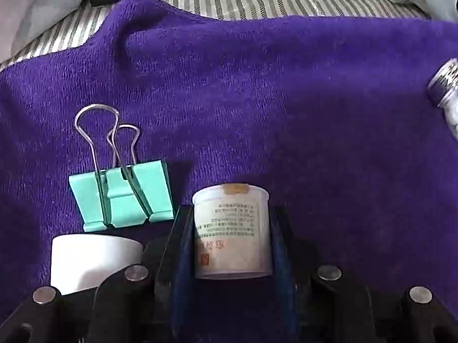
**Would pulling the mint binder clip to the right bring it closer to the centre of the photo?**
yes

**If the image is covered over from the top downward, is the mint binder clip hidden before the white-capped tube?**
yes

